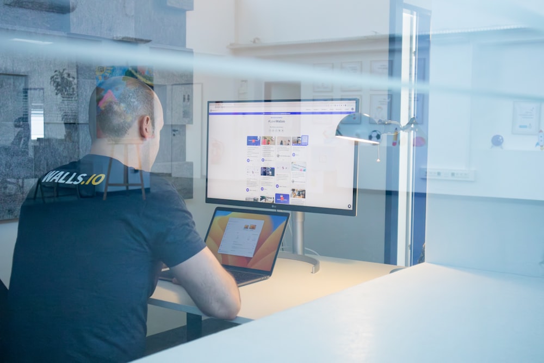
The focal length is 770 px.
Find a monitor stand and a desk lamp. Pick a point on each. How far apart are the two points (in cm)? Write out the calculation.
Monitor stand: pixel (299, 242), depth ≈ 290.7 cm
Desk lamp: pixel (377, 129), depth ≈ 277.4 cm
Gap across the image ≈ 50.1 cm
Depth gap = 290.7 - 277.4 = 13.3 cm
Straight-line distance = sqrt(gap across the image^2 + depth gap^2) = sqrt(50.1^2 + 13.3^2) = 51.8 cm
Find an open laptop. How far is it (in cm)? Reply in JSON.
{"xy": [245, 241], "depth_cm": 281.7}
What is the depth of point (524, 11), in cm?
196.1
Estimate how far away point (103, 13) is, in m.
1.944
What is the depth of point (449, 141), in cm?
205.1
